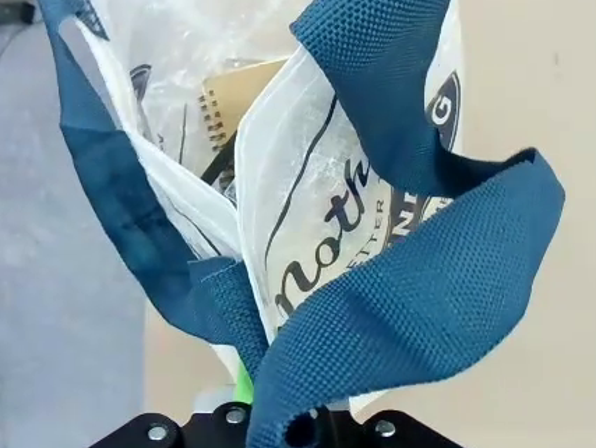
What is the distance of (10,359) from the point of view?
1.448 meters

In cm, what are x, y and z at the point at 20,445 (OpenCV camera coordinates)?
(-96.8, 79.3, 148.0)

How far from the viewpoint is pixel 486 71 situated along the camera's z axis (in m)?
0.355

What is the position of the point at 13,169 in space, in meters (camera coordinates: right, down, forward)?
(-0.867, -0.161, 1.372)

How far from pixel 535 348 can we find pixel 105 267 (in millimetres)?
1214

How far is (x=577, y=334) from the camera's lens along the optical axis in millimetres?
360

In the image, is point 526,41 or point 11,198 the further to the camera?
point 11,198

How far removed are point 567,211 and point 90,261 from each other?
1278mm

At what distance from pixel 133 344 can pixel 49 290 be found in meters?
0.316

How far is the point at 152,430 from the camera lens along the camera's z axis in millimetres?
98

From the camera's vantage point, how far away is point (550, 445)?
0.370 m

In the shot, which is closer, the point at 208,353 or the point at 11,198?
the point at 208,353

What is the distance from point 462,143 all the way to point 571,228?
110mm

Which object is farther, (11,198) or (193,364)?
(11,198)

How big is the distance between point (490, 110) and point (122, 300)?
1206 mm

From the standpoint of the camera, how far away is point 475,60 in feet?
1.167

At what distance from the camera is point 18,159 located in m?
1.365

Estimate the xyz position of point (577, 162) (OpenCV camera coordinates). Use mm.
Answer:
(216, -46, 349)

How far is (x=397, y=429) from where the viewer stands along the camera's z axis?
101 mm

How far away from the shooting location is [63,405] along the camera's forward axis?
1.419m
